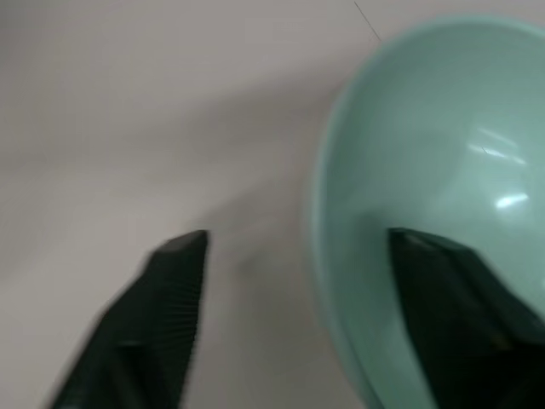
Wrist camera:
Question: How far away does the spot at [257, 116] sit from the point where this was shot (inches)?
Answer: 5.0

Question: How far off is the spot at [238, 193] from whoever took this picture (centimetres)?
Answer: 11.7

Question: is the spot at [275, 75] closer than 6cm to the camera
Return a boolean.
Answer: False

